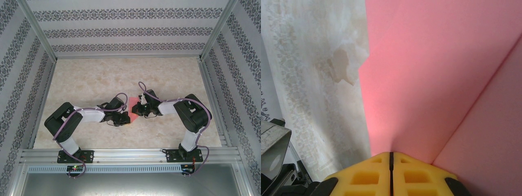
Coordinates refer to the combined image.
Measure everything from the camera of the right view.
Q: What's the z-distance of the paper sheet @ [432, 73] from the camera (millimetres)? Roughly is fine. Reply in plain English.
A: The depth is 68 mm.
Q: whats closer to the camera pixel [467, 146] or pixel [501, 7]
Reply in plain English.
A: It's pixel [501, 7].
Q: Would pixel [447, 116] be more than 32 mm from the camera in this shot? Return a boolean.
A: True
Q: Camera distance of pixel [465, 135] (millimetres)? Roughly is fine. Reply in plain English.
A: It's about 65 mm away.
